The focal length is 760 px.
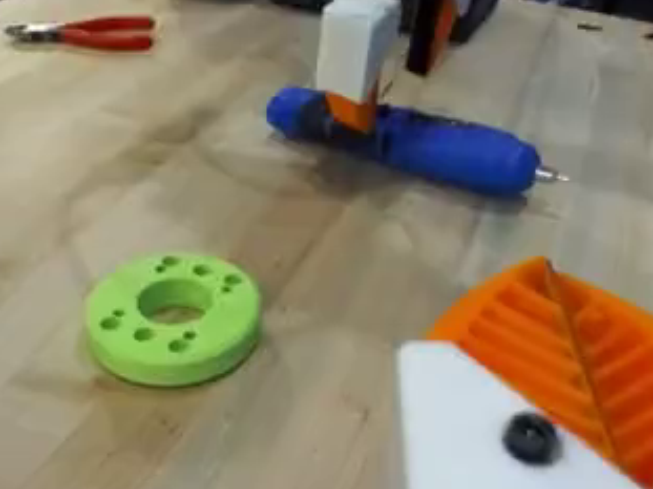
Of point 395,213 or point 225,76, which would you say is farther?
point 225,76

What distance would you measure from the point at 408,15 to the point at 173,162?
19.5cm

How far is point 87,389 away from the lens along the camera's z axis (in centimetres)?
37.5

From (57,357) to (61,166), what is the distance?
0.637 feet

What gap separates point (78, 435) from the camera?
352mm

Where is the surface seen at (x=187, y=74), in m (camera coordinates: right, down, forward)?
(-0.122, -0.150, 0.683)

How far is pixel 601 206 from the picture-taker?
1.784 ft

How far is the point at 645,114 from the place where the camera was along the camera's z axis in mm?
679

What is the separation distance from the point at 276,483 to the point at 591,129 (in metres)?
0.448

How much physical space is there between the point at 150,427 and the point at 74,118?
32.5 centimetres

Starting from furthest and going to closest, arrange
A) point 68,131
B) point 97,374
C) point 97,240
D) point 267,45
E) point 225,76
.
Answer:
point 267,45, point 225,76, point 68,131, point 97,240, point 97,374

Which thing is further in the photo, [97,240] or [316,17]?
[316,17]

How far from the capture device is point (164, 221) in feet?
1.628

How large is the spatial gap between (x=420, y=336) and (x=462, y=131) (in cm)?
17.8

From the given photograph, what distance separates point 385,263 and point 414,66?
0.162 meters

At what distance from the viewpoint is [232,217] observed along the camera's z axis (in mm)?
503

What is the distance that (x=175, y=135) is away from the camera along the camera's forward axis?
590 millimetres

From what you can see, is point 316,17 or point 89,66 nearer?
point 89,66

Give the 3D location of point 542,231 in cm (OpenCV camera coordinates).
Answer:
(14.6, -0.8, 51.1)

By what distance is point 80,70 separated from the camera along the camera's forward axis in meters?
0.677

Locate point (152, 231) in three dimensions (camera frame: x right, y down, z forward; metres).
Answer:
(-0.109, -0.008, 0.485)

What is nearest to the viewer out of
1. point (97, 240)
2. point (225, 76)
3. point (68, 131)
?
point (97, 240)

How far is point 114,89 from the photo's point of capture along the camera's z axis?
0.649 metres
